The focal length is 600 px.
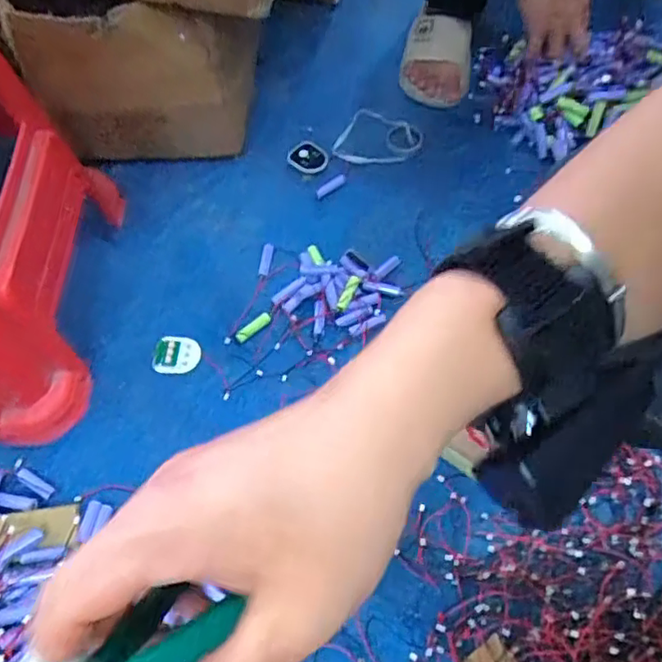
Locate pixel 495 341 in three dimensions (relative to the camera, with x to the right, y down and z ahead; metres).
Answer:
(0.049, 0.003, 0.181)

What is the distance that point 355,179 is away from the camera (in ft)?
2.989

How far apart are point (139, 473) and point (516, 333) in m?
0.617

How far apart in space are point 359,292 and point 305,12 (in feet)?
1.712

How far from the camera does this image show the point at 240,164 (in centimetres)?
90.9

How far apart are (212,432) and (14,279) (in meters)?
0.274

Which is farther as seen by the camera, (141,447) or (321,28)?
(321,28)

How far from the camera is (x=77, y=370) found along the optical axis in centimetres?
71.7

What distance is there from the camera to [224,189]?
90.7 cm

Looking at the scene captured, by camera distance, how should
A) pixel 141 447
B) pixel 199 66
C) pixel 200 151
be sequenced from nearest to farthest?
pixel 141 447 < pixel 199 66 < pixel 200 151

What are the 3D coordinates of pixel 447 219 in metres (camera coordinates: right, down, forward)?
(0.172, -0.164, 0.888)

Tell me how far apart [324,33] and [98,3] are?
40.7 cm

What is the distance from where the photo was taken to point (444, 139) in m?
0.934

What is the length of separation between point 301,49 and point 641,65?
0.529 m

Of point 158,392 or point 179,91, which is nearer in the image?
point 158,392

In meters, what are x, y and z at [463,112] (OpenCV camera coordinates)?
(0.207, -0.342, 0.944)

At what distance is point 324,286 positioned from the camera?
0.796m

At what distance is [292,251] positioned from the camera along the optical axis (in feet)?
2.734

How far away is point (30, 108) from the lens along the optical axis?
27.26 inches

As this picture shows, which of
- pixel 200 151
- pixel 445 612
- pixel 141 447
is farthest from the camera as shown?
pixel 200 151

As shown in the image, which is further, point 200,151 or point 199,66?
point 200,151

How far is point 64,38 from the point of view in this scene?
0.721 m

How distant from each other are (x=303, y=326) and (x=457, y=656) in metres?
0.406
